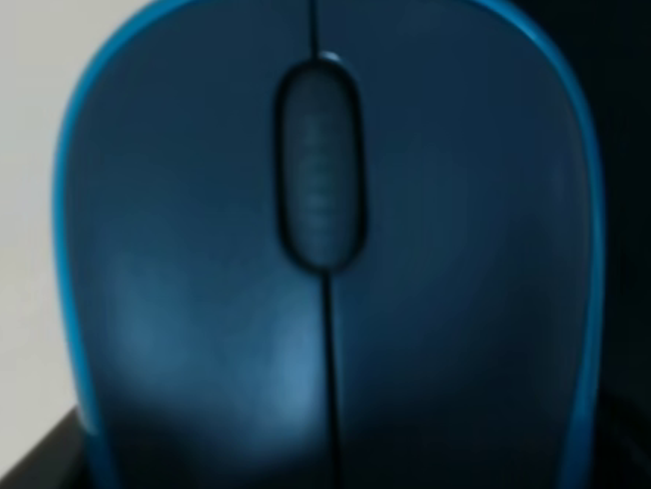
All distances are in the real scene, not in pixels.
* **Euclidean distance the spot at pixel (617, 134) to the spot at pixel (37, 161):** 13.5 centimetres.
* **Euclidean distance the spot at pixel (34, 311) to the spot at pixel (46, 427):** 3.0 centimetres.
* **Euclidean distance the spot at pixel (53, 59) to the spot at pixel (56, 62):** 0.1 centimetres.
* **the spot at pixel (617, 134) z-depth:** 20.8 centimetres.
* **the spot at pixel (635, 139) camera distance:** 20.9 centimetres.
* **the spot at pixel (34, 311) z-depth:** 21.7 centimetres.
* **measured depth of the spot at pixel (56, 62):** 20.6 centimetres.
